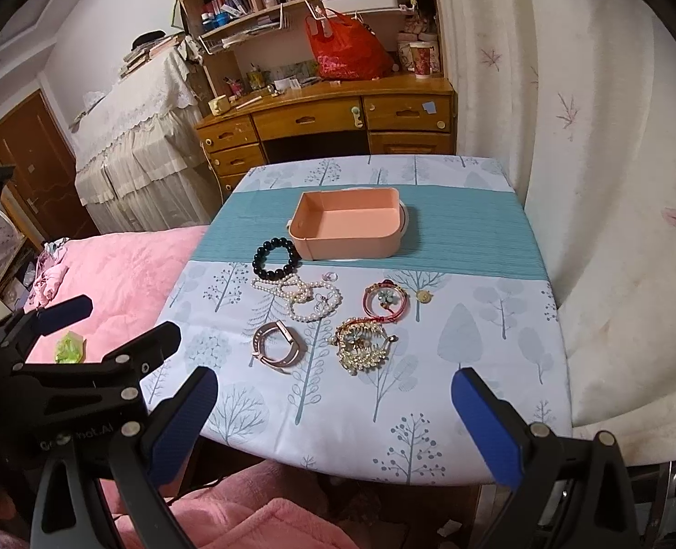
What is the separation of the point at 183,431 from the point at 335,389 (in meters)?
0.27

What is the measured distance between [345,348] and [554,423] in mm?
293

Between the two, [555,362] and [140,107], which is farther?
[140,107]

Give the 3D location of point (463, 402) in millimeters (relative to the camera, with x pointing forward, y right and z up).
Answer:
(95, 50, -50)

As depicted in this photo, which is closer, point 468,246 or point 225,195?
point 468,246

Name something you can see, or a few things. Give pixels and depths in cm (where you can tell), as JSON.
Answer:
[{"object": "red bangle", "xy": [384, 300]}, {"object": "pink tray", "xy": [348, 224], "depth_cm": 50.4}, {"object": "pearl strand", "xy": [304, 296]}, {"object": "black bead bracelet", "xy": [274, 259]}, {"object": "rose-gold band", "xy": [279, 347]}, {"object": "gold ornate bracelet", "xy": [361, 346]}]

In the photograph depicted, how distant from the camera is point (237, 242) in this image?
1.768ft

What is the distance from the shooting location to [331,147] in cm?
118.8

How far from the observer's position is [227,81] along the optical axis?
4.049ft

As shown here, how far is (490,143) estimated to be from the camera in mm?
612

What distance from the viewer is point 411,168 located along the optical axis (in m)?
0.59

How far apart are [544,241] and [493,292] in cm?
14.5

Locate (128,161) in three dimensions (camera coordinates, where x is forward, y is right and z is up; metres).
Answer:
(1.250, -1.259, 0.706)

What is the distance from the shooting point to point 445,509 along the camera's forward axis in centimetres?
61.3

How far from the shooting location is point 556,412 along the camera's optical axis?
9.19 inches

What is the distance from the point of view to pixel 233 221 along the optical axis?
0.59 m

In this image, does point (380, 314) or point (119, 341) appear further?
point (119, 341)

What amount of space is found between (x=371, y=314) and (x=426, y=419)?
0.515 ft
